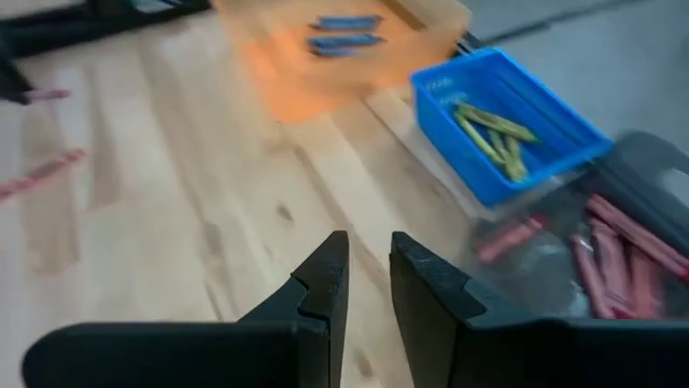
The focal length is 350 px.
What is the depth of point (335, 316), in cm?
6.5
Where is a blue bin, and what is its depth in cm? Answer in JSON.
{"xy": [481, 80], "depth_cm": 38.6}
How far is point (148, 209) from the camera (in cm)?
32.2
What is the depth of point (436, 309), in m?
0.071
